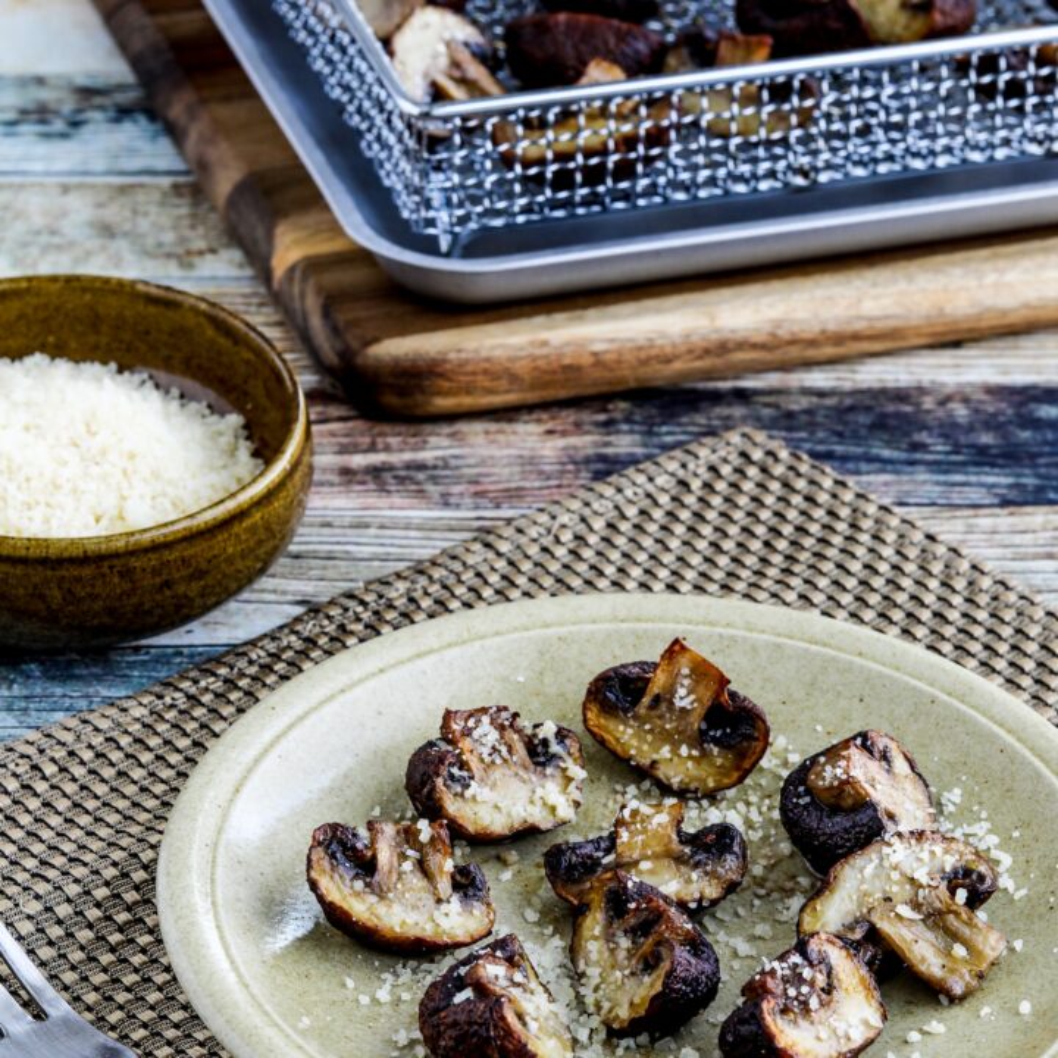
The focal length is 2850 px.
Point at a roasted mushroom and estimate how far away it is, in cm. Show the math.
Pixel: (914, 907)
Opposite edges: (828, 876), (1005, 941)
Span in the image = √((1005 − 828)² + (941 − 876)²) = 189 px
Physical span ≈ 3.6 cm
Depth = focal length × physical span ÷ span in the image = 2850 × 3.6 ÷ 189 = 54.3 cm
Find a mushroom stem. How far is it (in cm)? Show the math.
Pixel: (941, 942)
Opposite edges: (873, 908), (991, 967)
Span in the image = √((991 − 873)² + (967 − 908)²) = 132 px
Physical span ≈ 2.5 cm
Depth = focal length × physical span ÷ span in the image = 2850 × 2.5 ÷ 132 = 54.0 cm
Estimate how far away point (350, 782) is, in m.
0.586
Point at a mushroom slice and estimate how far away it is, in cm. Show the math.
Pixel: (654, 857)
Opposite edges: (544, 857), (747, 857)
Span in the image = 747 − 544 = 203 px
Physical span ≈ 3.9 cm
Depth = focal length × physical span ÷ span in the image = 2850 × 3.9 ÷ 203 = 54.8 cm
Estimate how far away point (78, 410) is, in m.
0.683
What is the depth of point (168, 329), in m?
0.718
